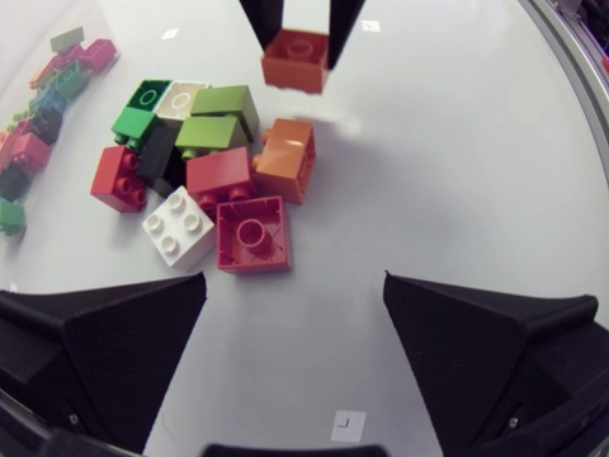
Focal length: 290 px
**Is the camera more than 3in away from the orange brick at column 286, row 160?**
Yes

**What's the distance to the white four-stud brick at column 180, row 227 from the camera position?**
Approximately 13.5cm.

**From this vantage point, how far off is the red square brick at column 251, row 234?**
It's about 13.6cm away.

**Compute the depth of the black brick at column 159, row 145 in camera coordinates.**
It's roughly 13.5cm from the lens.

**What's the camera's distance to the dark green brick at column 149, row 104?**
16.0cm from the camera.

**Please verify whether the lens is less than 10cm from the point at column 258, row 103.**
No

